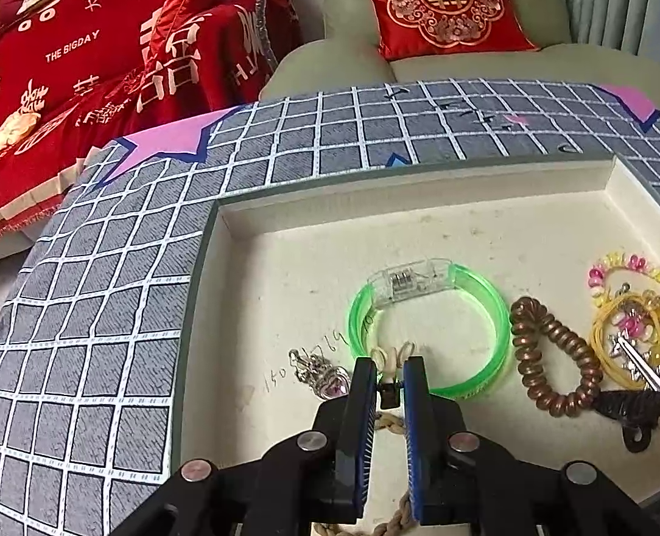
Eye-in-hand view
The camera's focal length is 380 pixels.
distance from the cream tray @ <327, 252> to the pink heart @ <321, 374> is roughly 8.2 centimeters
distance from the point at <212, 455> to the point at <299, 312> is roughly 8.8 centimeters
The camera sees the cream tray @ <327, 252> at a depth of 22.7 centimeters.
